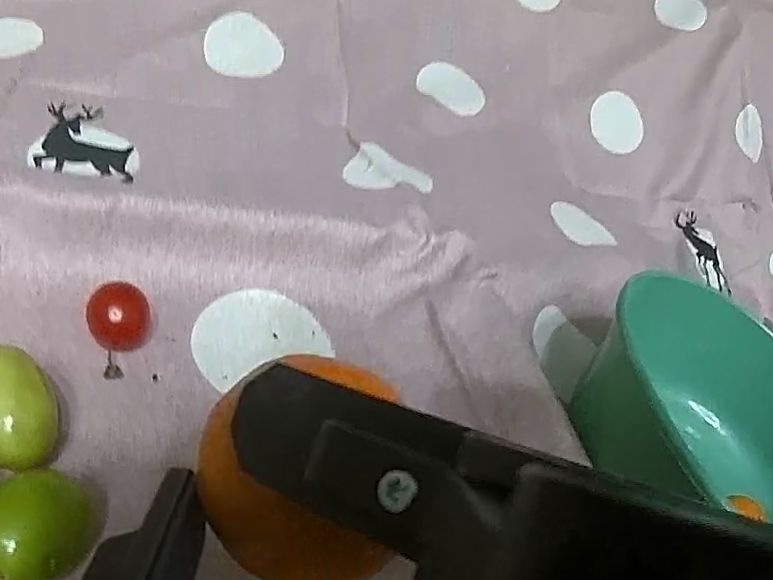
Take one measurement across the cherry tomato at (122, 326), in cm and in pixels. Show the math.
Actual size ≈ 2.6 cm
Endpoints: (91, 337), (152, 316)
Apparent size = √((152 - 91)² + (337 - 316)²) = 65 px
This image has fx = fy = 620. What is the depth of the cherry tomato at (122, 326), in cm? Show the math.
Depth = focal length × actual size / apparent size = 620 × 2.6 / 65 = 24.8 cm
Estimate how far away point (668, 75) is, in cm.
55.4
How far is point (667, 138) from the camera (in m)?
0.557
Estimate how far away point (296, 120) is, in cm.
41.9
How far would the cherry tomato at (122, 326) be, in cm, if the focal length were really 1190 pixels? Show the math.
Depth = focal length × actual size / apparent size = 1190 × 2.6 / 65 = 47.6 cm
